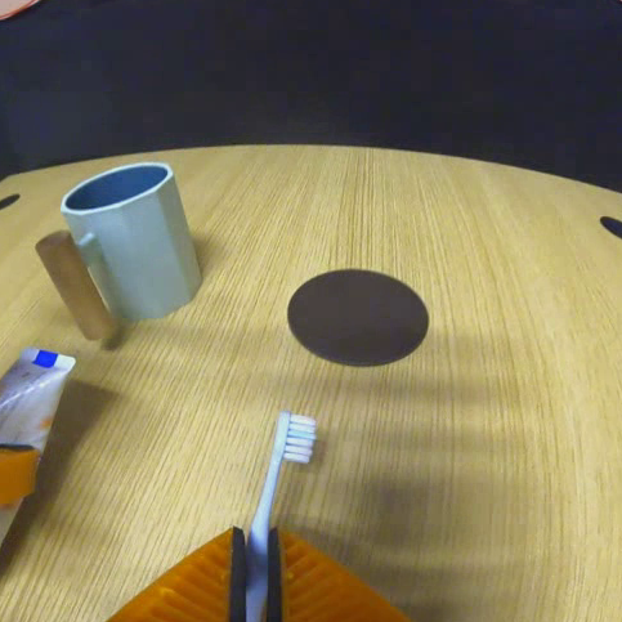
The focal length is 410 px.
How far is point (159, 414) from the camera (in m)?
0.23
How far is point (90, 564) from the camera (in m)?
0.17
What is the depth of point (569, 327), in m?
0.22
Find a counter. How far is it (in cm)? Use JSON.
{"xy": [517, 465], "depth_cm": 17.3}
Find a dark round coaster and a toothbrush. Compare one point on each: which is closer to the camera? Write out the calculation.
Dark round coaster: pixel (357, 317), depth ≈ 25.3 cm
Toothbrush: pixel (262, 523), depth ≈ 15.1 cm
Comparison: 15.1 < 25.3
Closer: toothbrush
